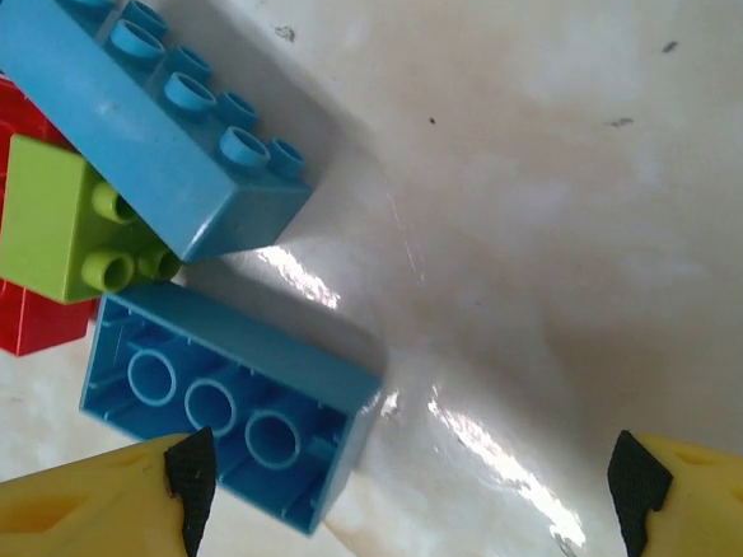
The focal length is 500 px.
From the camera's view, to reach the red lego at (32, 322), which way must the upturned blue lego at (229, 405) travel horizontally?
left
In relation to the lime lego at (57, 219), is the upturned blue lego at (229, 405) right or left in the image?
right
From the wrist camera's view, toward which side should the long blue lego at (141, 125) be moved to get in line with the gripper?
right
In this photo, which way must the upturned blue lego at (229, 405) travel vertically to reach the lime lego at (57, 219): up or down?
up
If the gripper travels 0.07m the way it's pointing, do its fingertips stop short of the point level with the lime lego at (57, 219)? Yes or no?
No
